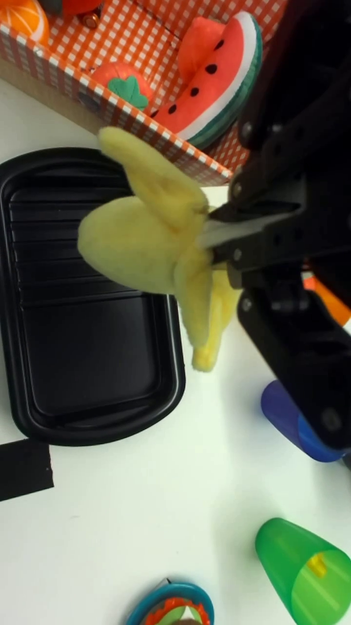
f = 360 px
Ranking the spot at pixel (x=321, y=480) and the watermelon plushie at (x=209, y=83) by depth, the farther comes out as the spot at pixel (x=321, y=480).
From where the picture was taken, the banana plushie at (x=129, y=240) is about 18.0 cm away.
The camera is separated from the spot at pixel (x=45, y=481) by 33.1 cm.
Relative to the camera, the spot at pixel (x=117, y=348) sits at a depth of 35.1 cm.
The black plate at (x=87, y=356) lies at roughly 33.9 cm from the camera.
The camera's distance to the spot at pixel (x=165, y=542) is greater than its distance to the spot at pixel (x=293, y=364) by 27.7 cm.
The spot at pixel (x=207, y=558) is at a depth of 39.2 cm.
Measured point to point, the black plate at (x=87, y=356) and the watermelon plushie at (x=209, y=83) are 25.8 cm apart.
